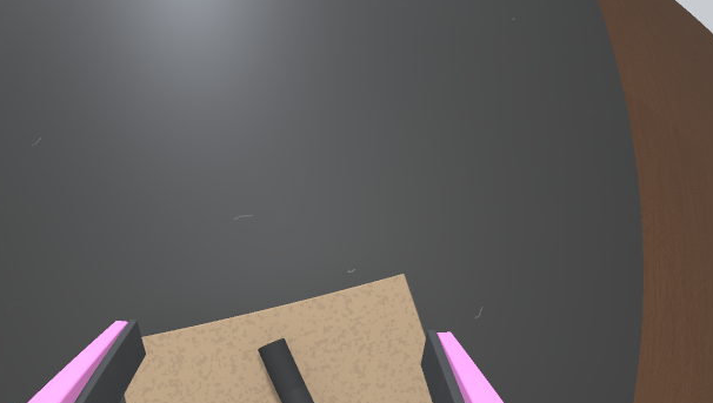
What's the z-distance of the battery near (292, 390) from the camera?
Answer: It's 6.4 inches away.
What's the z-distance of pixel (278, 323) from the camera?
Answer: It's 7.4 inches away.
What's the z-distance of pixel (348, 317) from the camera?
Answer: It's 7.8 inches away.
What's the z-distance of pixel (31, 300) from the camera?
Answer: It's 8.0 inches away.
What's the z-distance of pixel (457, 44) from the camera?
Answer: It's 15.5 inches away.
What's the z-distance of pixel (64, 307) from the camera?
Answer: It's 8.2 inches away.
